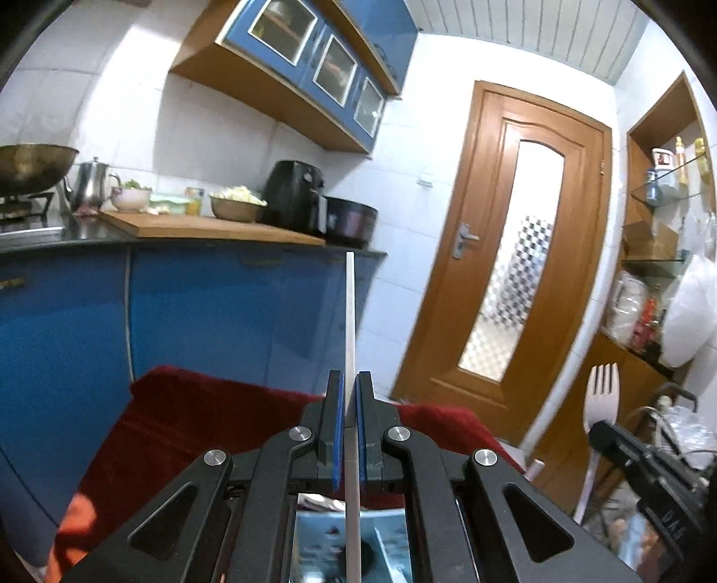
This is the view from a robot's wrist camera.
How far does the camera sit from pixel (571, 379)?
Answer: ~1058 millimetres
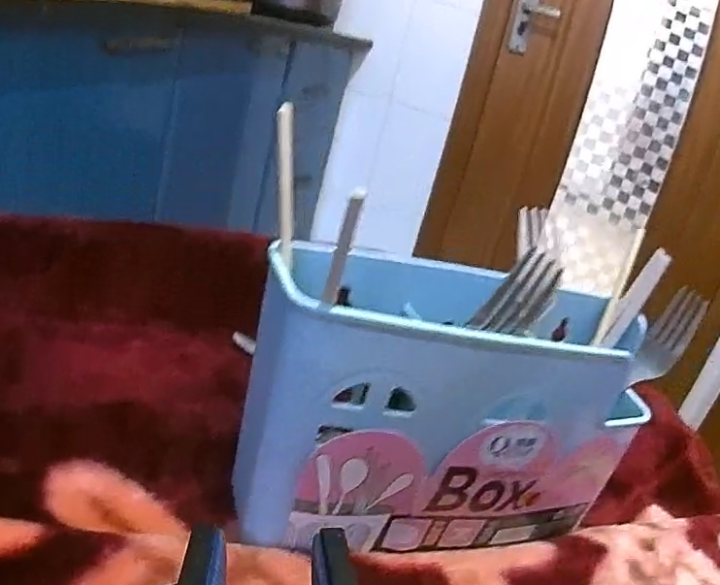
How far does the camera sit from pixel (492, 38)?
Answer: ~1390 millimetres
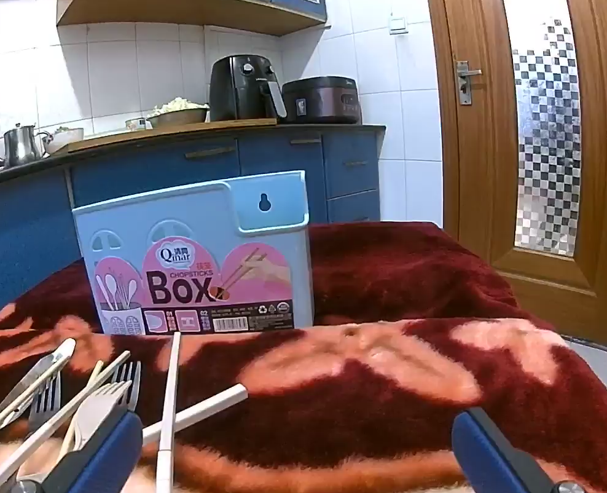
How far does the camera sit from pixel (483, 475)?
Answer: ~79 millimetres
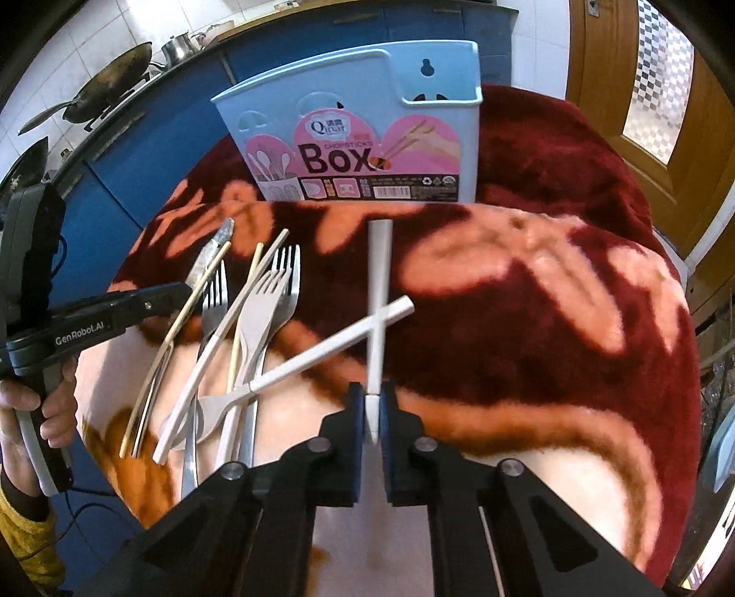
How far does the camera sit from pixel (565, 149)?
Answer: ~184 millimetres
